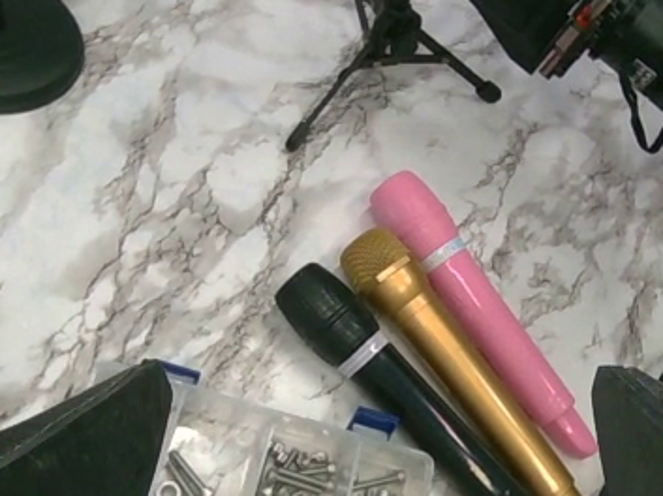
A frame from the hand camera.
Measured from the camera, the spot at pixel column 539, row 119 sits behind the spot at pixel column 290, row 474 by 20.8 cm.
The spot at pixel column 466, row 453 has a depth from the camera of 44.5 cm.
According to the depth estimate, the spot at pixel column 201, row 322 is 47.0 cm from the camera.
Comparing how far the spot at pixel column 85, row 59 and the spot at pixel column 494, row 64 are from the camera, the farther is the spot at pixel column 494, row 64.
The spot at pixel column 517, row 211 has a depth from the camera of 58.3 cm.
